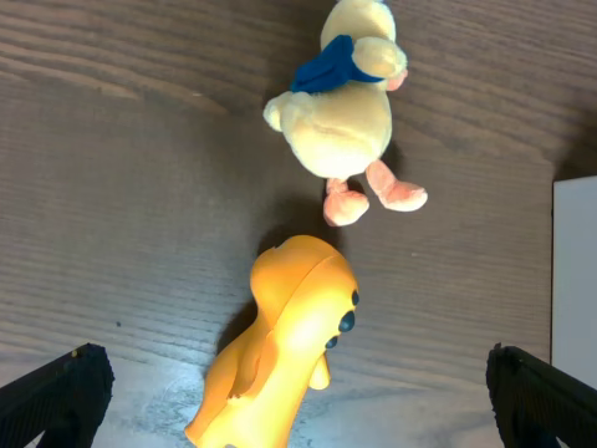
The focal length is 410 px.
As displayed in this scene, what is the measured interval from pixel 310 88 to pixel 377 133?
0.048 meters

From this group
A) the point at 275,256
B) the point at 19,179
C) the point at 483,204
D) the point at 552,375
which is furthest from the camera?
the point at 483,204

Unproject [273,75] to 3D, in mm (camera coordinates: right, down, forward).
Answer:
(-18, -106, 289)

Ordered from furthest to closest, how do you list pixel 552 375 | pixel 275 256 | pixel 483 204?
pixel 483 204
pixel 275 256
pixel 552 375

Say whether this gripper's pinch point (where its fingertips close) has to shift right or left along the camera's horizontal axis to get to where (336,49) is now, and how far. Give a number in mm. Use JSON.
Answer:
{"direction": "right", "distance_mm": 24}

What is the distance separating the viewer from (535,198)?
1.028 ft

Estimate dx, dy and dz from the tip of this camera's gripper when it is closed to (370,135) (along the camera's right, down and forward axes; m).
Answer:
(0.043, -0.086, 0.142)

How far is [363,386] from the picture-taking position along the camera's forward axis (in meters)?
0.295

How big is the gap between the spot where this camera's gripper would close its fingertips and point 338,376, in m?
0.214

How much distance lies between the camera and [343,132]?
0.764ft

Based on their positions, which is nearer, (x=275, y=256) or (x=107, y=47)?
(x=275, y=256)

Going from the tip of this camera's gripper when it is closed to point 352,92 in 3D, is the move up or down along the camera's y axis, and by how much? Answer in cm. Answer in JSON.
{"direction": "up", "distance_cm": 11.0}

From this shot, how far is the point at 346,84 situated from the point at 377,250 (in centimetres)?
12.2

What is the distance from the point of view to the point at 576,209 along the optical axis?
0.924 ft

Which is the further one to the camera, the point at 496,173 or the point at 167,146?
the point at 496,173

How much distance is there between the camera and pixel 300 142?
0.236 m

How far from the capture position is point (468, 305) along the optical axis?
0.306 metres

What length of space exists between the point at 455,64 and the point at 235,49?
16.5 centimetres

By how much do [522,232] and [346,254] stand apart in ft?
0.462

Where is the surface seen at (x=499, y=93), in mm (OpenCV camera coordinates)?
(155, -100, 311)

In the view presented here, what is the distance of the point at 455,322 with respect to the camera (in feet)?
0.999

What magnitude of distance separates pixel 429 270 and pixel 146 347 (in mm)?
211

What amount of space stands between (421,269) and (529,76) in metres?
0.174

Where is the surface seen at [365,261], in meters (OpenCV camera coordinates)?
(0.048, 0.028, 0.296)

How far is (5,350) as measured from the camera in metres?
0.265

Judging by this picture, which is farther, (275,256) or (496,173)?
(496,173)

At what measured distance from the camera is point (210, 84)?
284 mm
